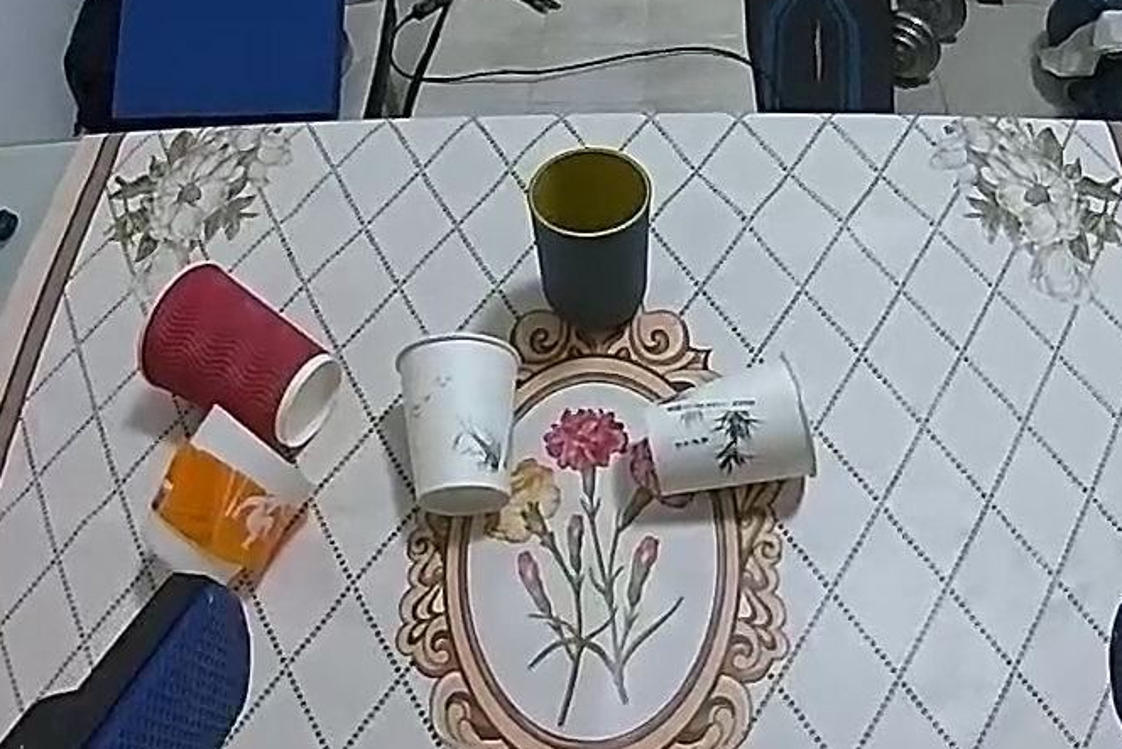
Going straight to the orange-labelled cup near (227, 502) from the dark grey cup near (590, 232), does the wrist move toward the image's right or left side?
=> left
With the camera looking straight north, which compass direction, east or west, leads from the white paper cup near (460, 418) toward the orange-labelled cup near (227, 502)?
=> west
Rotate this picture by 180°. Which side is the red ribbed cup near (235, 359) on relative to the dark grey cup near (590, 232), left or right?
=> right
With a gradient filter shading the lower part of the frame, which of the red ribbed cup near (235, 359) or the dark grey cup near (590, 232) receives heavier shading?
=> the red ribbed cup
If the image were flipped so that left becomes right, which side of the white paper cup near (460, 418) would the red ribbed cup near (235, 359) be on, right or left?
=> right
